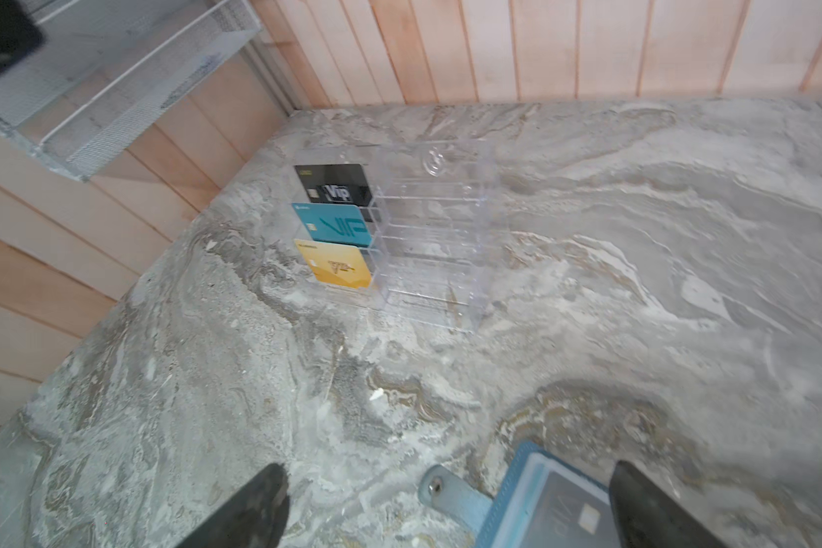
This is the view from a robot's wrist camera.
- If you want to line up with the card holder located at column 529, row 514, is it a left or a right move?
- From what I can see, right.
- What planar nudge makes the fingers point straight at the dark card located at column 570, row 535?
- Translate 6.8 cm right and 10.3 cm down.
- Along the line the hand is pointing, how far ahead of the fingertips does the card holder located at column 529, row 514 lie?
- Looks like 5.2 cm.
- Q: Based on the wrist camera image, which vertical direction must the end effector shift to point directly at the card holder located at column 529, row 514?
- Head down to aim at the card holder located at column 529, row 514.
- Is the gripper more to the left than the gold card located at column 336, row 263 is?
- No.
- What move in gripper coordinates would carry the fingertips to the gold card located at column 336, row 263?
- The hand-frame displacement from the fingertips to the gold card located at column 336, row 263 is 10.4 cm left, 3.7 cm down and 24.3 cm forward.
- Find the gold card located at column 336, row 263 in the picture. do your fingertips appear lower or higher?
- The fingertips are lower in the picture.
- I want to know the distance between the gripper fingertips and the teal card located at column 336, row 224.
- It measures 27.3 cm.
